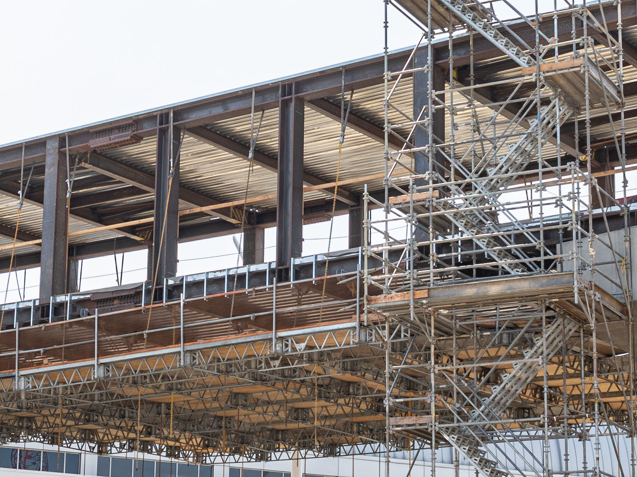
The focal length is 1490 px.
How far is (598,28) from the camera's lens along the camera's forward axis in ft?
97.3

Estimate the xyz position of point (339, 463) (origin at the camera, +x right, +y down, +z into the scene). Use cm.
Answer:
(102, 1084, 7141)

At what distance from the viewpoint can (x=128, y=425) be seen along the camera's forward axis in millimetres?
43952

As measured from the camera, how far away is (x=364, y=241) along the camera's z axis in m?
33.1

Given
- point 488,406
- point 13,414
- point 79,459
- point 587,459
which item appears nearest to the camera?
point 488,406

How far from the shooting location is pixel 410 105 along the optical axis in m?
36.3

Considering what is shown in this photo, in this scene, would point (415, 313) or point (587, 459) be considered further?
point (587, 459)

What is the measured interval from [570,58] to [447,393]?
8267 millimetres

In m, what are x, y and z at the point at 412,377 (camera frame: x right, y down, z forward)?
(2.08, 3.08, 32.94)

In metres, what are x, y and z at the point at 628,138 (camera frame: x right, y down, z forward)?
(7.48, -2.39, 36.96)

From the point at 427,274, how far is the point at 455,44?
5559 millimetres

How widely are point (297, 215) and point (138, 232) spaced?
51.5 feet

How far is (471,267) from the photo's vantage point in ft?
95.1

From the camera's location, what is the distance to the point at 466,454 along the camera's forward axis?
96.4 ft

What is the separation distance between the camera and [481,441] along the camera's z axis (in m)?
29.2

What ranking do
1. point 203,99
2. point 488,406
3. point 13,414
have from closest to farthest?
1. point 488,406
2. point 203,99
3. point 13,414

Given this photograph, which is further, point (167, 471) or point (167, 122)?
point (167, 471)

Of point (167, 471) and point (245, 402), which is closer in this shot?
point (245, 402)

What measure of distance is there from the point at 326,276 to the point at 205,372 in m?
4.59

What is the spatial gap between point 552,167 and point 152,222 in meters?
16.4

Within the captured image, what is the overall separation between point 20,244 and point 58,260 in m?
12.9

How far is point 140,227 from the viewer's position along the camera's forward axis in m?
47.8

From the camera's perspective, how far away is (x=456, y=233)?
98.8ft
